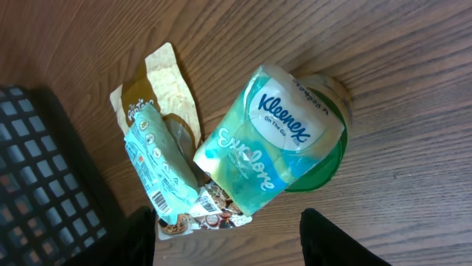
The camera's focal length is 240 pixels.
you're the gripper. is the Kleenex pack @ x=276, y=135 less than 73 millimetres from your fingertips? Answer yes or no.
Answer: yes
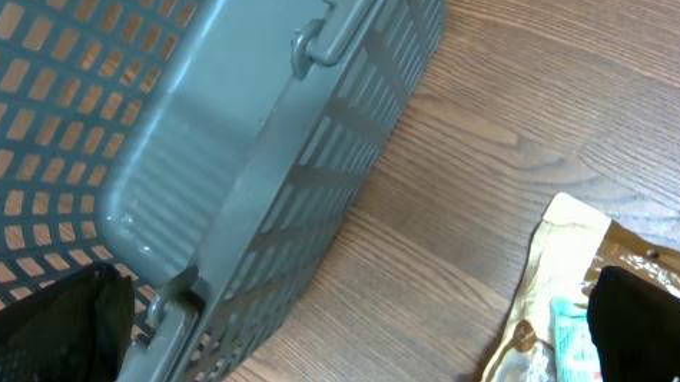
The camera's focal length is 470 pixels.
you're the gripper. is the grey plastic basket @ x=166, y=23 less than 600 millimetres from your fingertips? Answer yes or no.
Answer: yes
